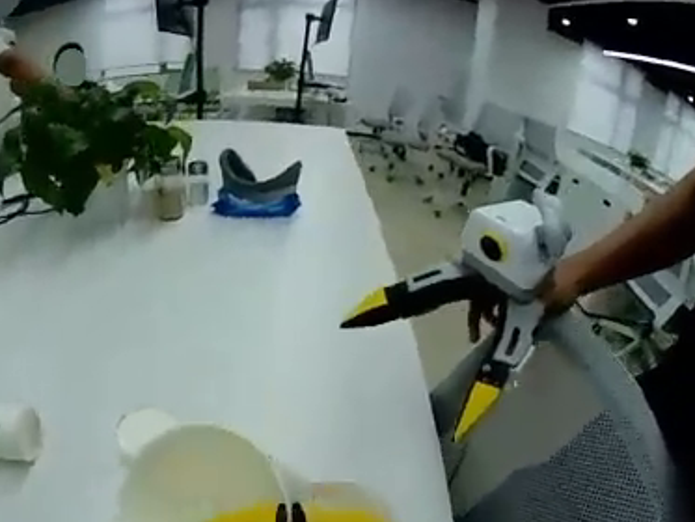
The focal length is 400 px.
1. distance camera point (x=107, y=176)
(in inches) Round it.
25
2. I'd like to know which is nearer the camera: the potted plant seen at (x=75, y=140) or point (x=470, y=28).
potted plant seen at (x=75, y=140)
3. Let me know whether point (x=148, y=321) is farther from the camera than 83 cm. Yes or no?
No
